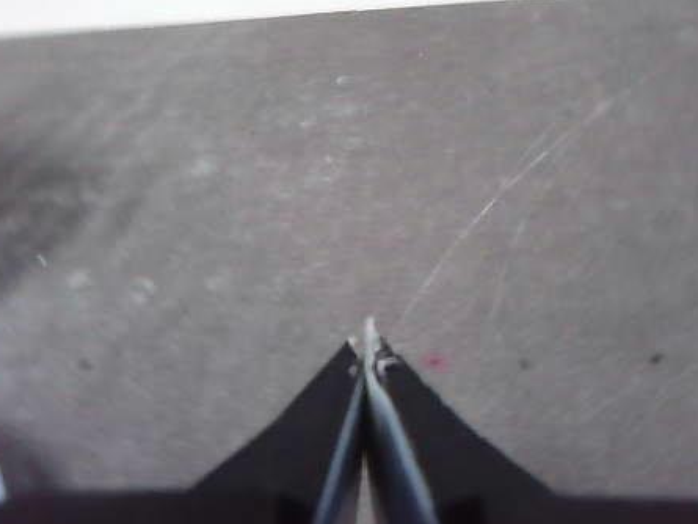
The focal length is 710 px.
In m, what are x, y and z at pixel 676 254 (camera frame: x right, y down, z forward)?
(0.161, -0.004, 0.344)

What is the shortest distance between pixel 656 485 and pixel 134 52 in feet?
2.05

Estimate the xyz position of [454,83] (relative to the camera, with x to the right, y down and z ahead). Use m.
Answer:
(0.083, -0.140, 0.548)

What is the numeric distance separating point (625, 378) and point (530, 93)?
290mm

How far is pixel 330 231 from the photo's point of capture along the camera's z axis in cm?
40.0

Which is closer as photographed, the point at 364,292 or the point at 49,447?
the point at 49,447

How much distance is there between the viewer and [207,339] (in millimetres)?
337

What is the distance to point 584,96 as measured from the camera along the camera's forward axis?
50.2 cm

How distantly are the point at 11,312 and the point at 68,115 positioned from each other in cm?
26.7

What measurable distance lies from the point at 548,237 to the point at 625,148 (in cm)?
11.1

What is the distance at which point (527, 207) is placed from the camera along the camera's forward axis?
1.290ft

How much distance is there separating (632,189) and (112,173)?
0.34 m

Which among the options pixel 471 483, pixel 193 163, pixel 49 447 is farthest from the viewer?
pixel 193 163

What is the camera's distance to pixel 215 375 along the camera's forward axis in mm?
317

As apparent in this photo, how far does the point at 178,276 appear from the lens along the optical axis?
38.2 centimetres

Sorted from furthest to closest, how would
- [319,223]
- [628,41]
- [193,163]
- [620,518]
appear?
[628,41] → [193,163] → [319,223] → [620,518]

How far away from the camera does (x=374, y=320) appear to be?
1.088ft

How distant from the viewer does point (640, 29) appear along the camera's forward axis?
60.1 cm

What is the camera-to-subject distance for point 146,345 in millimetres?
339

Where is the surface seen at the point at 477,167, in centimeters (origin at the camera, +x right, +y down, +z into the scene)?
(8.1, -6.0, 43.9)

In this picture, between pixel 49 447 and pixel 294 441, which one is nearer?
pixel 294 441

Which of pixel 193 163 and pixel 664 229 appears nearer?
pixel 664 229
